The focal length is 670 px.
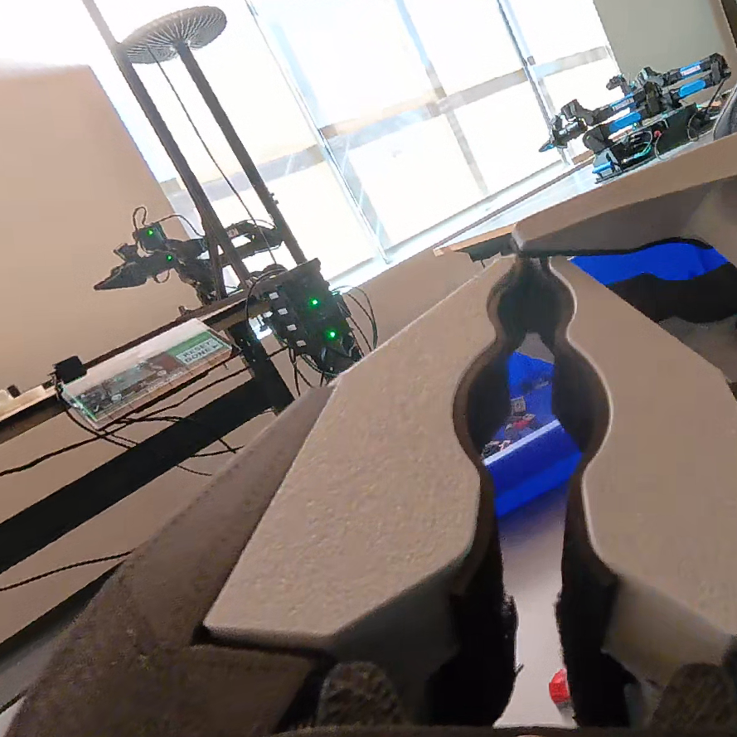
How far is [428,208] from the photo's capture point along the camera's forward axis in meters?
3.466

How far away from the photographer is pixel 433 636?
0.238 feet

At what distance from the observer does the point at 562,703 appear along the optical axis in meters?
0.311

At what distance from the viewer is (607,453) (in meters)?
0.079
